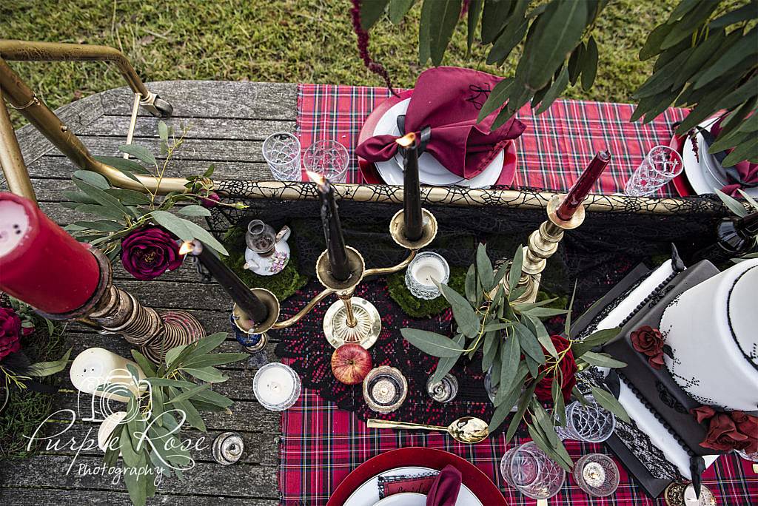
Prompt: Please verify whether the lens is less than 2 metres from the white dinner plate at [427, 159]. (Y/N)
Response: Y

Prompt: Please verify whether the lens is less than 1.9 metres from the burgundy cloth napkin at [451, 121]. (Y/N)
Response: Y

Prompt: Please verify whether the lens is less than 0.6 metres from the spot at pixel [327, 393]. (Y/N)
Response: N

